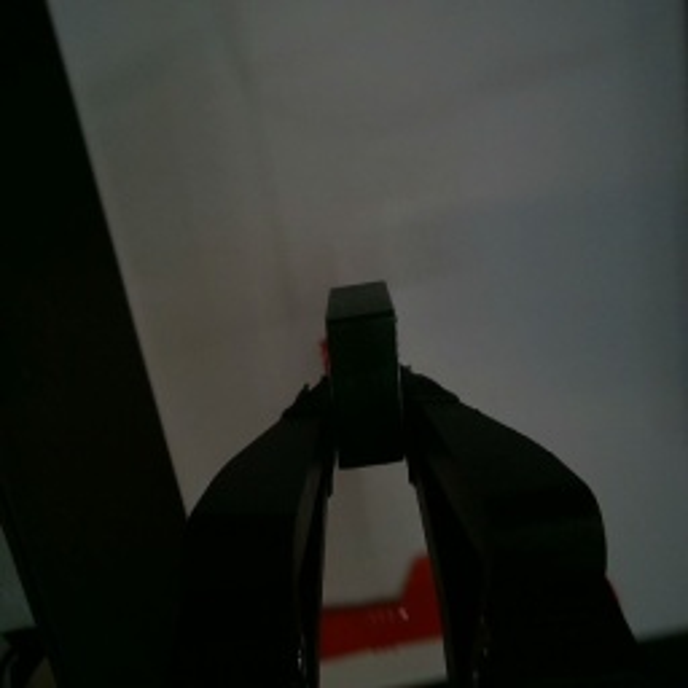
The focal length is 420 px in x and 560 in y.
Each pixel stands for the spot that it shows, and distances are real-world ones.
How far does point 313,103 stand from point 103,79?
0.328 ft

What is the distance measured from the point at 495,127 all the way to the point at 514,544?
159 millimetres

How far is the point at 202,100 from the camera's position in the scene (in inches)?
7.69

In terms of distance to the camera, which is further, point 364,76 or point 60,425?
point 60,425

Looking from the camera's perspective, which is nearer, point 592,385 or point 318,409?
point 318,409

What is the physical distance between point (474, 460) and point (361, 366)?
40mm

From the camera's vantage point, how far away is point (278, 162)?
0.197 m

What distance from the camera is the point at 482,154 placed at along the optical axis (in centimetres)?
19.1

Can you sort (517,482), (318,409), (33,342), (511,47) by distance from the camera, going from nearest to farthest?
(517,482)
(318,409)
(511,47)
(33,342)

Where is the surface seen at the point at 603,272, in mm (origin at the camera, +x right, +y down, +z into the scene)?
(122, -25, 196)

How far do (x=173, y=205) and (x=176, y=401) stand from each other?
0.074m

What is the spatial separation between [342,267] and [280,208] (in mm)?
36

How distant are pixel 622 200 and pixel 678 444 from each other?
96 mm

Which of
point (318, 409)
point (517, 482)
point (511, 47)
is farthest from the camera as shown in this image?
point (511, 47)

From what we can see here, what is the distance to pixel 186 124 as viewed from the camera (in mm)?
197

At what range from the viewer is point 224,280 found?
207mm

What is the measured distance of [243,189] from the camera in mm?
200

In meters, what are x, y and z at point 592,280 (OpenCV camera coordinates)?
(0.117, -0.023, 0.197)

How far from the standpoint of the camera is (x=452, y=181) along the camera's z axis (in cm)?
19.4

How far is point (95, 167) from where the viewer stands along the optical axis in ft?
0.668

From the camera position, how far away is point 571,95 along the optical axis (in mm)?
185

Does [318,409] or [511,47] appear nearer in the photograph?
[318,409]

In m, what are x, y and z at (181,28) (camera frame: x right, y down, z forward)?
(-0.074, -0.109, 0.191)
